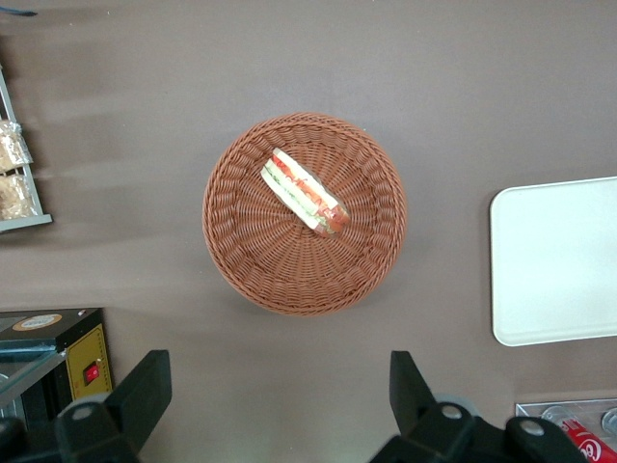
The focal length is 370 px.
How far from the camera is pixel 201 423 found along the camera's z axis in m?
0.654

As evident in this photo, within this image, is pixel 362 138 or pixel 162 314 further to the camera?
pixel 162 314

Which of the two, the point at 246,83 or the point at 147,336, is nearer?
the point at 246,83

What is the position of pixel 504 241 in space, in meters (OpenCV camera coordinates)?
(0.311, 0.008, 0.598)

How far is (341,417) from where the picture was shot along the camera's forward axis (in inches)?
25.70

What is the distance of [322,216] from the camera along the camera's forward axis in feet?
1.508

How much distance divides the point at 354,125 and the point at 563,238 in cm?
39.0

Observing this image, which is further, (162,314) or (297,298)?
(162,314)

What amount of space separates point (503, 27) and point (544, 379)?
57.6cm

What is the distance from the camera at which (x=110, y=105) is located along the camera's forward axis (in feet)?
1.848

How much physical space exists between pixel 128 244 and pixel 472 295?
1.863ft

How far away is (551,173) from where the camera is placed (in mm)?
582

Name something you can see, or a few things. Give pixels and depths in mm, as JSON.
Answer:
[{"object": "cream rectangular tray", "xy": [559, 261], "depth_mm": 605}, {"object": "wrapped triangular sandwich", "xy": [306, 191], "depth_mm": 481}]

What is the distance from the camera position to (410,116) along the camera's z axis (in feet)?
1.861

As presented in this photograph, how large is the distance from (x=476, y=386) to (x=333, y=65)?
58.0 centimetres

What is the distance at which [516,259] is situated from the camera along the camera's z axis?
1.981 feet

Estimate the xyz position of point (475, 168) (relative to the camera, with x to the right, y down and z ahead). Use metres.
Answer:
(0.257, -0.106, 0.581)

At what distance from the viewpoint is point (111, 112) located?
0.565 metres
